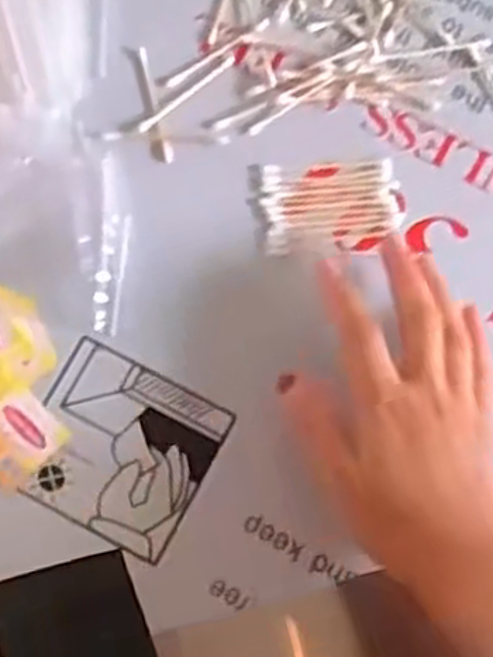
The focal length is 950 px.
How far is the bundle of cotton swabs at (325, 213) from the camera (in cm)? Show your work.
Edges: (251, 211), (399, 203)
Real size ≈ 8.1 cm
Apparent size = sqrt((399 - 251)^2 + (211 - 203)^2) = 148 px
Distance = focal length * real size / apparent size = 950 * 8.1 / 148 = 52.0 cm
